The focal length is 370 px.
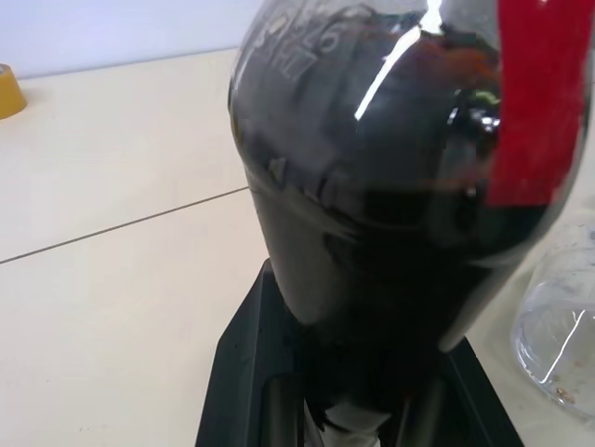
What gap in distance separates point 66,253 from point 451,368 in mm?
232

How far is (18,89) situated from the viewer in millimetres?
396

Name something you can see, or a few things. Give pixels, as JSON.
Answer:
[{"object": "clear bowl", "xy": [561, 348]}]

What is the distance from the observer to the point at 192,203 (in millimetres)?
262

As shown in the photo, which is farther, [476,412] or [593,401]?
[593,401]

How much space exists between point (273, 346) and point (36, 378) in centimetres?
15.9

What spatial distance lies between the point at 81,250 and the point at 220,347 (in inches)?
7.82

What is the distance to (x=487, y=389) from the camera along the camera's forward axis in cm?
6.3

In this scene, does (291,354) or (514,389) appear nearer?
(291,354)

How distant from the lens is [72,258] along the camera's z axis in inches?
8.67

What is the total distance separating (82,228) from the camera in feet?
0.791

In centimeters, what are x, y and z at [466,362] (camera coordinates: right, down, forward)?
(3.1, 2.5, 6.6)

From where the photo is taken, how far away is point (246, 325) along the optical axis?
0.219 ft

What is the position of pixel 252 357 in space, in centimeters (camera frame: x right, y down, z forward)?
(-0.7, 2.2, 6.0)

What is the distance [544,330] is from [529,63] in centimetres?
17.8

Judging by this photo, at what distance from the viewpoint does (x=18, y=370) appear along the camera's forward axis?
16.6 cm

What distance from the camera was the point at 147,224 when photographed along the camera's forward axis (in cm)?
24.4
